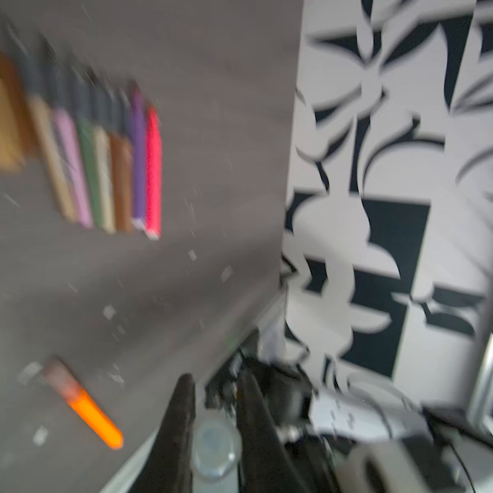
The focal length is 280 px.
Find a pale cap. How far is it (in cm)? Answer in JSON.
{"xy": [215, 444], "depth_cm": 6.4}
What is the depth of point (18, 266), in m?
0.200
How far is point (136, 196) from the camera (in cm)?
26.7
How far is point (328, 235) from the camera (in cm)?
70.9
